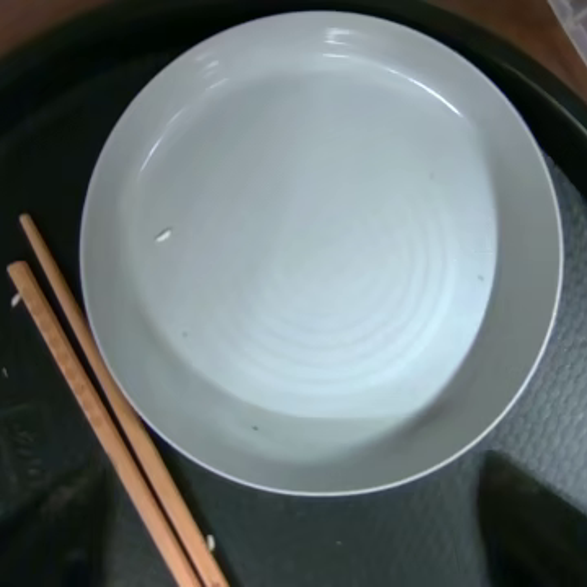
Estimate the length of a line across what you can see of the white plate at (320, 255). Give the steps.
Actual size: about 19.8 cm
Edge pixels: (82, 252), (561, 252)
Apparent size = 561 - 82 = 479 px
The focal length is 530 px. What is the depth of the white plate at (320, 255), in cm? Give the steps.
Depth = focal length * actual size / apparent size = 530 * 19.8 / 479 = 21.9 cm
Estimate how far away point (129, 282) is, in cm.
21.5
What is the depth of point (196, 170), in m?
0.22
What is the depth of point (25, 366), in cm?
21.4
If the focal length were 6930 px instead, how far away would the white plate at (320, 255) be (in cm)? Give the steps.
Depth = focal length * actual size / apparent size = 6930 * 19.8 / 479 = 286.5 cm
